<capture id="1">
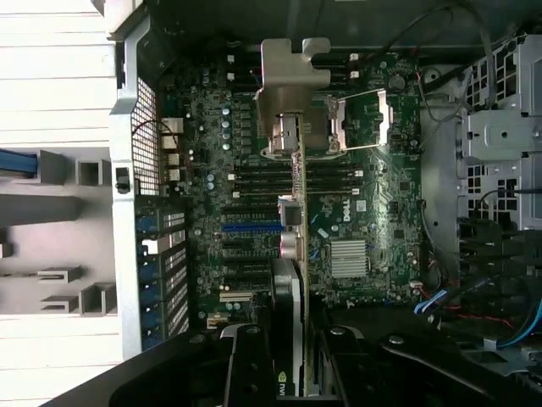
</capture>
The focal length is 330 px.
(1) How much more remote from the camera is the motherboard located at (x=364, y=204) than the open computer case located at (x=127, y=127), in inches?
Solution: 6.1 inches
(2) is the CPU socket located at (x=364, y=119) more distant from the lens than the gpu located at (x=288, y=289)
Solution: yes
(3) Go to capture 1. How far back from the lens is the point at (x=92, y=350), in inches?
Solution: 16.6 inches
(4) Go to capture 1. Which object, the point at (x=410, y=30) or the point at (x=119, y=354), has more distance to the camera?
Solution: the point at (x=119, y=354)
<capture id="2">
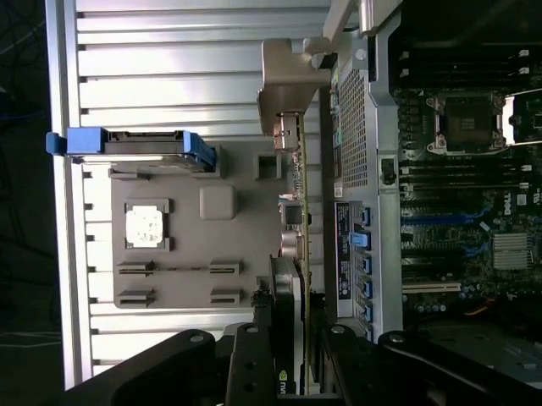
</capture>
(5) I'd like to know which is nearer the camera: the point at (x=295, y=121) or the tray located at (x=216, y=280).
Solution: the point at (x=295, y=121)
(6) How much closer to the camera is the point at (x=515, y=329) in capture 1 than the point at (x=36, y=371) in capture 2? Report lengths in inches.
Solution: 37.6 inches
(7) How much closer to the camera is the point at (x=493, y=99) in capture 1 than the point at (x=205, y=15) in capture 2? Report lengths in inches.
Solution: 3.4 inches
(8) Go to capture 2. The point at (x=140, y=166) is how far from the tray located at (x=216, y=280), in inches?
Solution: 6.7 inches
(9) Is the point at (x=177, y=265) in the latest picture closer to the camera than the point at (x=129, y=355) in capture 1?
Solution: no
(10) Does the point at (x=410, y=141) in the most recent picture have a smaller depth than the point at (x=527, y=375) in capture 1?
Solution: no
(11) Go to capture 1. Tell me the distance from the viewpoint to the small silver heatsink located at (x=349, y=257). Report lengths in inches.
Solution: 15.7 inches
